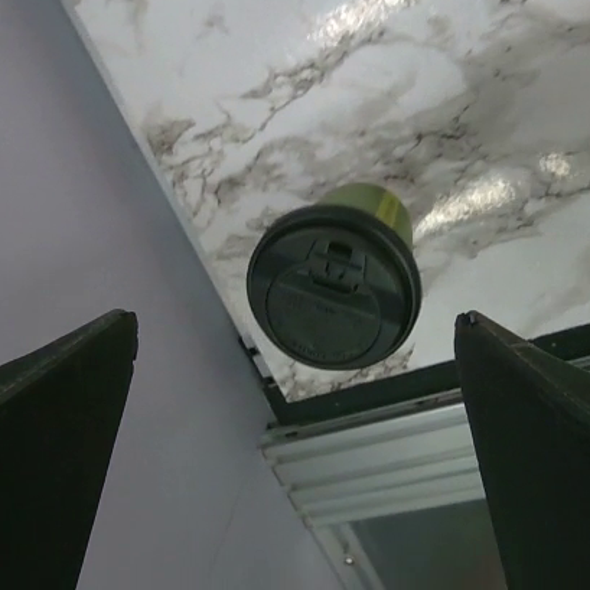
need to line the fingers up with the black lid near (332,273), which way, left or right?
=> From the hand's current position, the black lid near (332,273) is to the right.
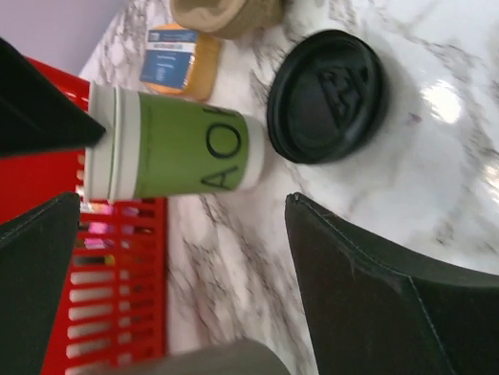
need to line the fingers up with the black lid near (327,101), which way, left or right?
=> From the hand's current position, the black lid near (327,101) is to the right.
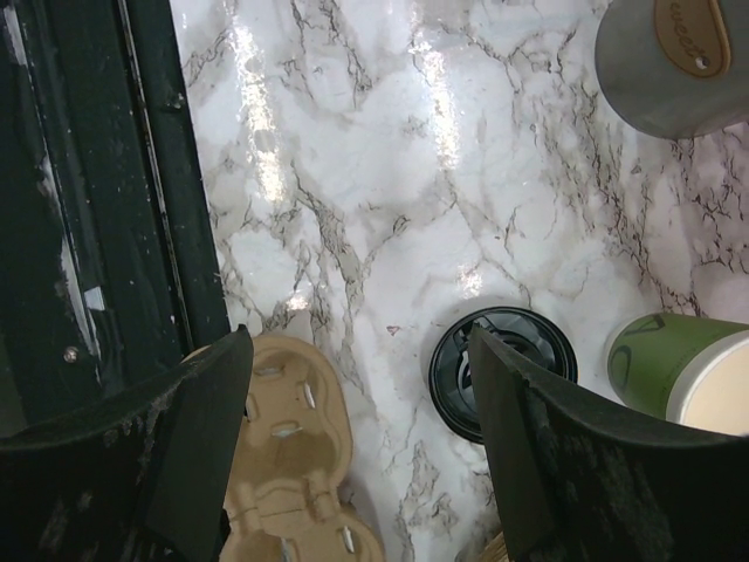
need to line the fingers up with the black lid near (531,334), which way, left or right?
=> From the hand's current position, the black lid near (531,334) is to the right.
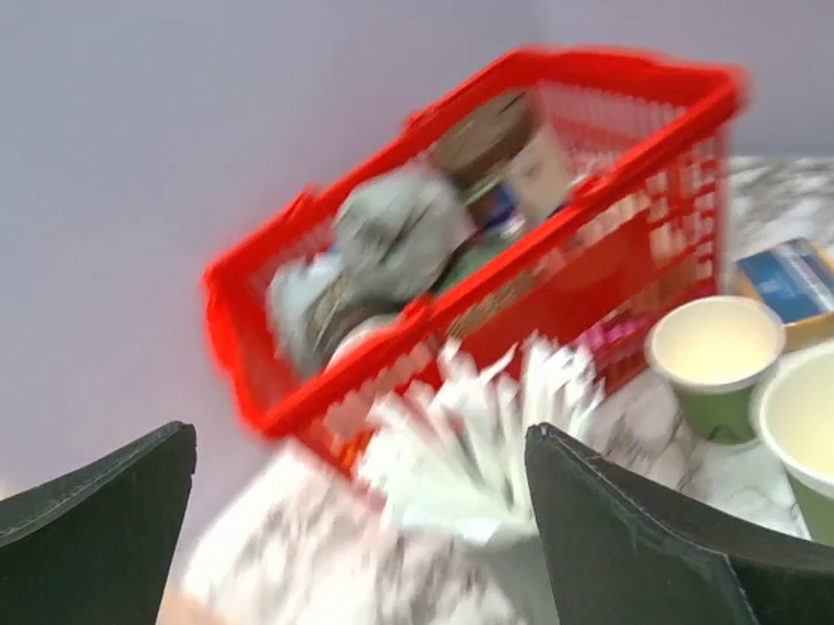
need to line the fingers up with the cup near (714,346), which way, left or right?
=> From the hand's current position, the cup near (714,346) is to the right.
